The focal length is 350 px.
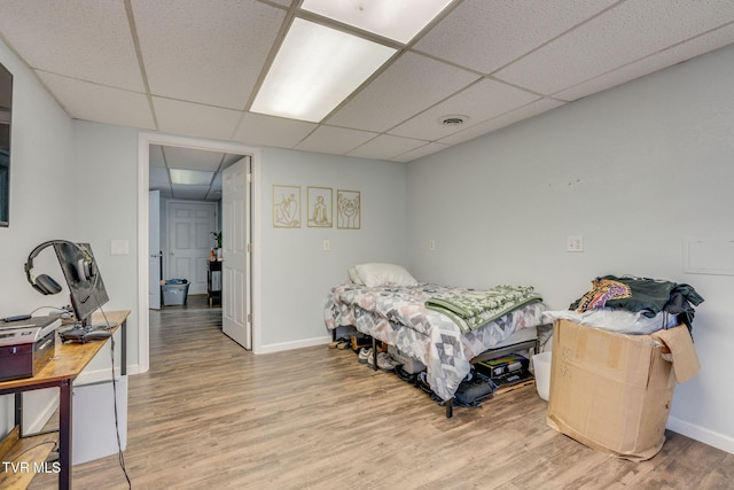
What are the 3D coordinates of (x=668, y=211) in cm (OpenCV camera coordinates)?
(176, -19, 206)

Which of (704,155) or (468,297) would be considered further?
(468,297)

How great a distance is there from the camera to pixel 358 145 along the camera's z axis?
3553 millimetres

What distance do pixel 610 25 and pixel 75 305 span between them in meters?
2.80

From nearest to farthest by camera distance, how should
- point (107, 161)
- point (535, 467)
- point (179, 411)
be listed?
point (535, 467)
point (179, 411)
point (107, 161)

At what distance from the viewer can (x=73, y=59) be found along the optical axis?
188 cm

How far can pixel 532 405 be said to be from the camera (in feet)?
7.95

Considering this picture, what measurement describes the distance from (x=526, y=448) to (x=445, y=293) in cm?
150

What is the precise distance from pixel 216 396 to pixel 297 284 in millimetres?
1416

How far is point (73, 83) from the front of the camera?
2.17m

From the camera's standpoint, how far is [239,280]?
3.87m

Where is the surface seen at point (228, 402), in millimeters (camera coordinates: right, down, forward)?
(-973, 1107, 2492)

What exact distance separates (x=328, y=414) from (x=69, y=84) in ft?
8.64

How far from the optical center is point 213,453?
189 cm

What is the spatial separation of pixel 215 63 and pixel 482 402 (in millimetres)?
2709

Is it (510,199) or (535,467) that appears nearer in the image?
(535,467)

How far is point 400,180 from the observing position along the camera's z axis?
4.39 meters

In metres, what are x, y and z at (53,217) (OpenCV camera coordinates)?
(-2.09, -0.18, 2.36)

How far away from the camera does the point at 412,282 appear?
3811 millimetres

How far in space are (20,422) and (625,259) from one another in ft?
11.5

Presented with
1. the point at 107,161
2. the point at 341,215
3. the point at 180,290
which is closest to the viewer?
the point at 107,161

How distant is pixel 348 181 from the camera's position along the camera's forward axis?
4.04 m

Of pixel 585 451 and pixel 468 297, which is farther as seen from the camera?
pixel 468 297
